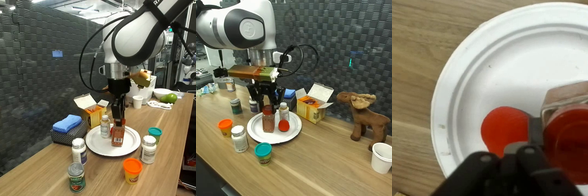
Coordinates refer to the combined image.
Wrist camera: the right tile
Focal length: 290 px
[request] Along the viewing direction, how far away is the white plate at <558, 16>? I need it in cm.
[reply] 21.8cm
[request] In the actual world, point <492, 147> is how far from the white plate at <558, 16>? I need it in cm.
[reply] 11.7cm
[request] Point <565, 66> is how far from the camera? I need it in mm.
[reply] 246mm
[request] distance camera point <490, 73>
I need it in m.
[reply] 0.257m
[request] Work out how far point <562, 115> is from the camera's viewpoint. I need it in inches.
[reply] 5.9in
